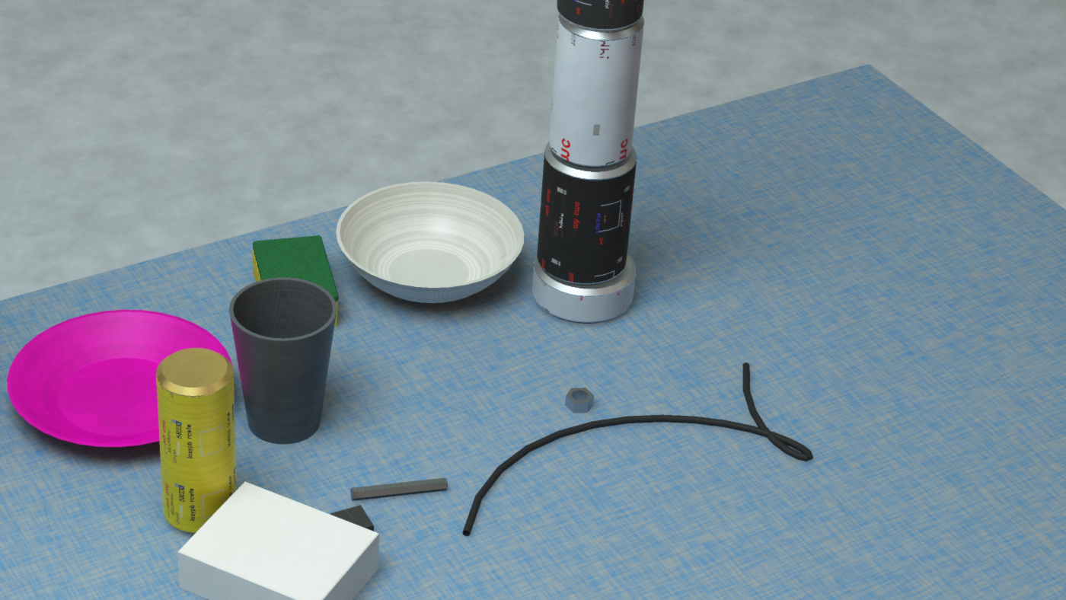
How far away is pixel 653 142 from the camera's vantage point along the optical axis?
207.6cm

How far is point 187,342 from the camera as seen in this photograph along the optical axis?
1.762 metres

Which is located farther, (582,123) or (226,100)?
(226,100)

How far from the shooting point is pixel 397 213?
1913 millimetres

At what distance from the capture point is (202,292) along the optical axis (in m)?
1.845

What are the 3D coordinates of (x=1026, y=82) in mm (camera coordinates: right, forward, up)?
(806, 3655, 356)

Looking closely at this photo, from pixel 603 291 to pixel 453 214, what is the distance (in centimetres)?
17.2

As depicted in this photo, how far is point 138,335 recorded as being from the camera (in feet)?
5.810

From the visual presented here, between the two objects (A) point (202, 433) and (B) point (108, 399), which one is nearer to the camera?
(A) point (202, 433)

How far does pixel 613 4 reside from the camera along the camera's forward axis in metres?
1.675

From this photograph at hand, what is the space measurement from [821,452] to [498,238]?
347 mm

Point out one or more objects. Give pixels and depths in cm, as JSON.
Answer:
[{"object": "can", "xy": [595, 94], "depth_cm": 171.9}]

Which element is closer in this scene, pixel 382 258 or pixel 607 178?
pixel 607 178

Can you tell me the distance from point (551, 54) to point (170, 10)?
2.078 feet

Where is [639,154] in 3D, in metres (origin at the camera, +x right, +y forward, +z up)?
(0.098, 2.057, 0.134)

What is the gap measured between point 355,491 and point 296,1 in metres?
2.200

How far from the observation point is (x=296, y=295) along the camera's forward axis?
66.48 inches

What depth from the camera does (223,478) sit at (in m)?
1.583
